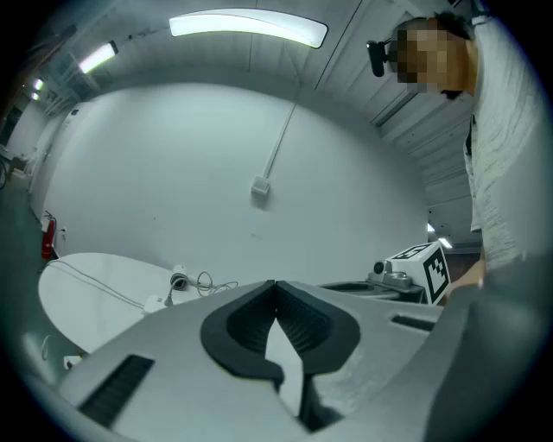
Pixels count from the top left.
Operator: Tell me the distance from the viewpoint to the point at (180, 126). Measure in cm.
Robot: 65.9 centimetres
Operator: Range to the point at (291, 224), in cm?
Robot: 71.0 centimetres
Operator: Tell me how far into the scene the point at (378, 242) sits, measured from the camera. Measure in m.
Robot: 0.846 metres
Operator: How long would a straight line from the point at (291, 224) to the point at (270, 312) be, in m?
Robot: 0.624 metres
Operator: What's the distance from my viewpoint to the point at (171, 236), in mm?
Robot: 571 millimetres
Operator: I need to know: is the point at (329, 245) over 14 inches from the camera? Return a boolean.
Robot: true
